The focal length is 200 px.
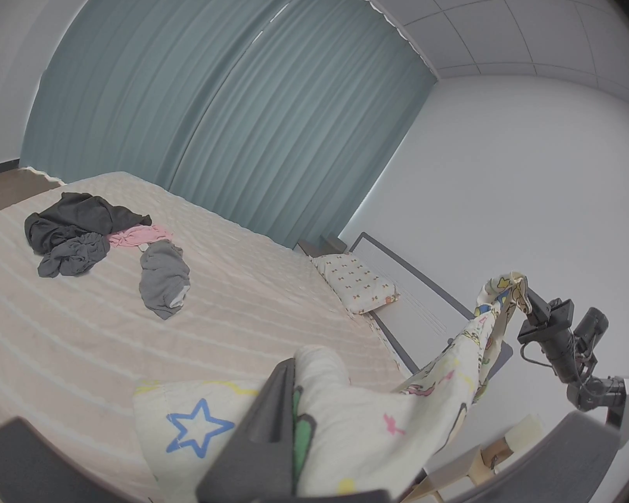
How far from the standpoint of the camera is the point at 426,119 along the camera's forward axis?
1.711 m

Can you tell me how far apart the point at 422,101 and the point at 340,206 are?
1537mm

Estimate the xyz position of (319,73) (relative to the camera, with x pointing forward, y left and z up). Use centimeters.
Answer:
(136.6, -7.2, 150.2)

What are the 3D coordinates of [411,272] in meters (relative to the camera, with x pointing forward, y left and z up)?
(1.300, -0.659, -0.136)

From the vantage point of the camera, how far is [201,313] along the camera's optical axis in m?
0.517

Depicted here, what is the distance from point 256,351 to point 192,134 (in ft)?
5.203

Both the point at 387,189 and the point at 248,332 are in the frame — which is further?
the point at 387,189

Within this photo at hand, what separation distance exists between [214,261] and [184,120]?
1.225 meters

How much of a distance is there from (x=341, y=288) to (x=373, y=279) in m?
0.257

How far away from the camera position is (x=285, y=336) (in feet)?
2.165

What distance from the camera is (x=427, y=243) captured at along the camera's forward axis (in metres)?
1.310

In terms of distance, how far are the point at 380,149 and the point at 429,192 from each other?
753 mm

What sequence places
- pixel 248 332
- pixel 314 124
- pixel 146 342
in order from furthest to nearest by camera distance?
pixel 314 124 > pixel 248 332 > pixel 146 342

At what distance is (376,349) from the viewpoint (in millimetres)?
959

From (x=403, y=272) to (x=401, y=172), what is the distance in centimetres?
100.9

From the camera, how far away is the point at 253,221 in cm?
177.8

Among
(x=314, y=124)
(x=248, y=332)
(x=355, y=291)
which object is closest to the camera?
(x=248, y=332)

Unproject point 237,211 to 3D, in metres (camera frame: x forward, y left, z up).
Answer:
(1.679, 0.672, 0.355)

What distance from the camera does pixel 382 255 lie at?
1.569 meters

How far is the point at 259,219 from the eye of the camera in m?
1.793

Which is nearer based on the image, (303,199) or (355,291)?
(355,291)

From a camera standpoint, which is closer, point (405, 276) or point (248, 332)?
point (248, 332)

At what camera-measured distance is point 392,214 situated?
168.8cm
